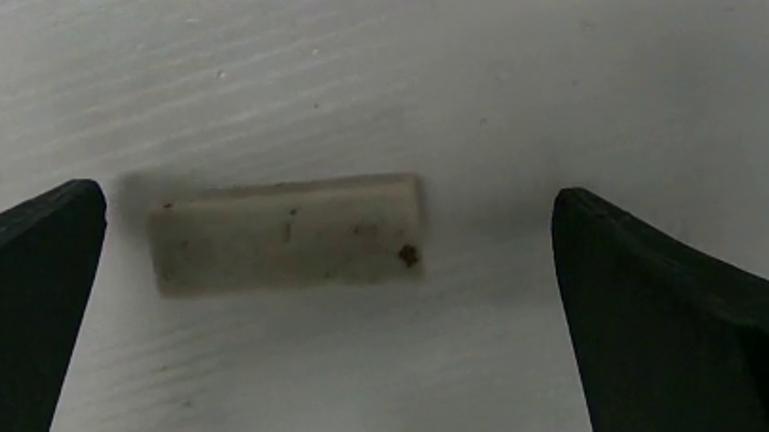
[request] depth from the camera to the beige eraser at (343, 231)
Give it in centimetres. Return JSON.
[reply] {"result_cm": 14.4}
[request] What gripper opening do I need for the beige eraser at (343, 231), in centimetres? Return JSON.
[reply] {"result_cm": 2.0}
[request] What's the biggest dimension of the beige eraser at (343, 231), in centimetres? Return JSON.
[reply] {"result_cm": 5.4}
